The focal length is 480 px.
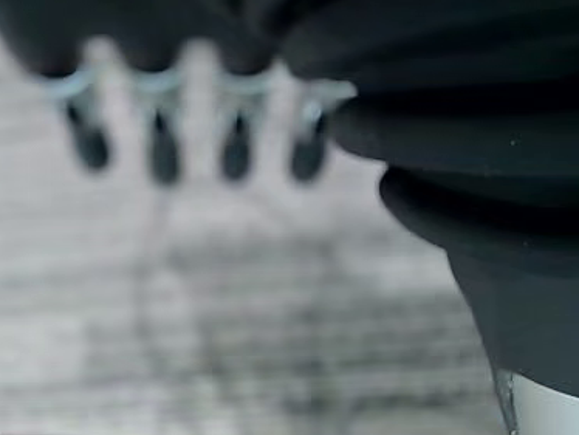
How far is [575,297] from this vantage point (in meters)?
0.08

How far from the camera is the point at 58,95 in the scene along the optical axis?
11.7cm

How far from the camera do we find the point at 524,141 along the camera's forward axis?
0.216ft

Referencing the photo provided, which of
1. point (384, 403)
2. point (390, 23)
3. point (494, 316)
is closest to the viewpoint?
point (390, 23)

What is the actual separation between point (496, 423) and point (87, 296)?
0.24m

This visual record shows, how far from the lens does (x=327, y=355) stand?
26.9cm

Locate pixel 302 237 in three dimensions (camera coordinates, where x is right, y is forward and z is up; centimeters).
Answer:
(0.7, 29.2, -1.2)

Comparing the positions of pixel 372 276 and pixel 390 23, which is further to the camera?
pixel 372 276

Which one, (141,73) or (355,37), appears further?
(141,73)

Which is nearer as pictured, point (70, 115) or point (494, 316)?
point (494, 316)

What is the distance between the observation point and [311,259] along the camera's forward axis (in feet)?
0.94

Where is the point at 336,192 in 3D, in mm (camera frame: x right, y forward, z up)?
(27, 300, 14)

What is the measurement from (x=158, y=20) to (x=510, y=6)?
0.06 metres

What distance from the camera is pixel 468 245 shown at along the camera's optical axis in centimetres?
8.4

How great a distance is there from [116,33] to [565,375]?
0.11 metres

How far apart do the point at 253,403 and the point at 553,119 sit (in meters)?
0.23

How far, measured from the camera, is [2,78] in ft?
1.13

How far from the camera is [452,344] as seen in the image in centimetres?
26.8

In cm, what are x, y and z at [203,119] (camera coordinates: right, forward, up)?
(-5.7, 32.3, 6.4)

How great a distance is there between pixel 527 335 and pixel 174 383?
0.714ft

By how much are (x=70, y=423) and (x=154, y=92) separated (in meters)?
0.23

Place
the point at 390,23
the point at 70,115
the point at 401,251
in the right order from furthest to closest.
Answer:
the point at 401,251 > the point at 70,115 > the point at 390,23

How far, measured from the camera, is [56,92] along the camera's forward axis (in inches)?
4.51
